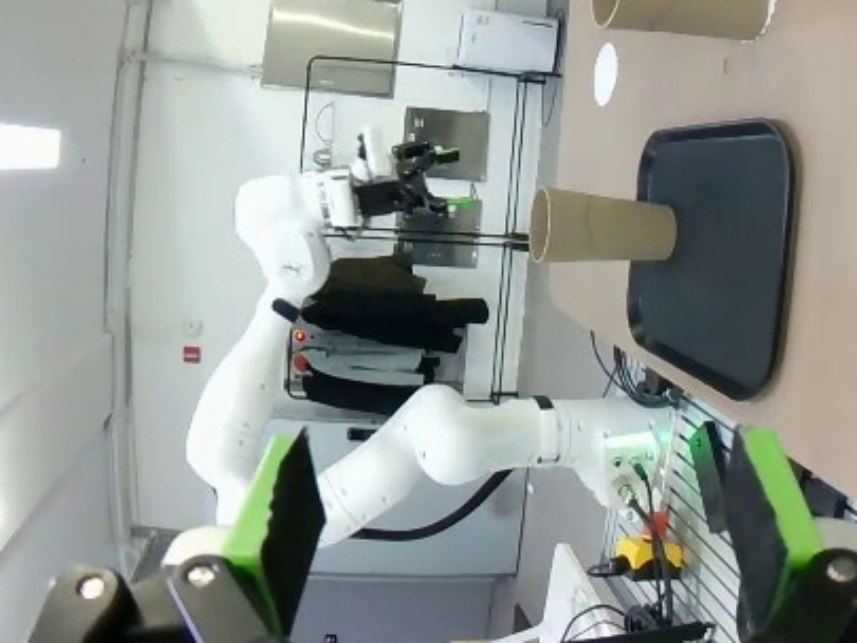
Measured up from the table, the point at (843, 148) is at 0.0cm.
